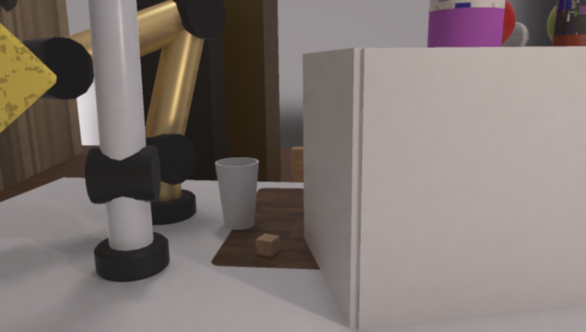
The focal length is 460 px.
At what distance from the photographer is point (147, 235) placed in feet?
1.943

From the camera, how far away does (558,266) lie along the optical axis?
0.485 m

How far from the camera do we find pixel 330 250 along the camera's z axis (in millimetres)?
533

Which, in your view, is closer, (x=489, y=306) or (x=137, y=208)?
(x=489, y=306)

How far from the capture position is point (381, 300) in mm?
460

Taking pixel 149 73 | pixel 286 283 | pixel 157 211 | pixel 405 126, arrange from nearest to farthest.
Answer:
pixel 405 126 → pixel 286 283 → pixel 157 211 → pixel 149 73

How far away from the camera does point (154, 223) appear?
2.516 feet

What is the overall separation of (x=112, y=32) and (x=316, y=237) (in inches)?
13.94

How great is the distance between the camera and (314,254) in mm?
634

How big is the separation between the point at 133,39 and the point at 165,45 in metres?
0.230

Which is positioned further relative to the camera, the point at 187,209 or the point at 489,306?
the point at 187,209

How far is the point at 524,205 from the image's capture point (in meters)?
0.463

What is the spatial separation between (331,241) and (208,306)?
0.155m

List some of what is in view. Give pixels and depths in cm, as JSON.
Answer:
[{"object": "cup", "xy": [238, 191], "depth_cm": 72.4}, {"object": "block", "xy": [267, 245], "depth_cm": 63.8}]

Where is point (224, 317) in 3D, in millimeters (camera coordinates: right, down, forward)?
(-72, 160, 488)

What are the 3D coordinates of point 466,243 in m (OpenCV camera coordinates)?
(0.173, 0.078, 0.462)

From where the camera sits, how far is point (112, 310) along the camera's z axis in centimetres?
50.4

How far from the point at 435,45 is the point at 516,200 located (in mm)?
181
